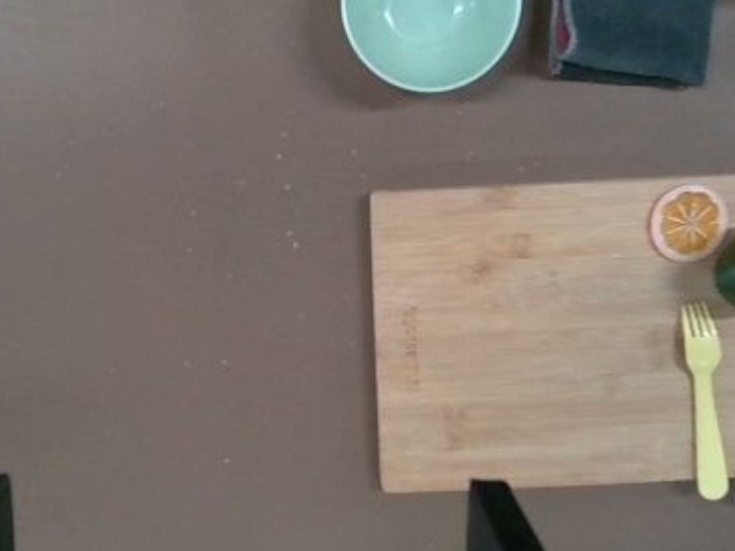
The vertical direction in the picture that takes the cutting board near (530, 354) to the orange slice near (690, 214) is up.
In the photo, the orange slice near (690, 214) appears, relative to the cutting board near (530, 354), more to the right.
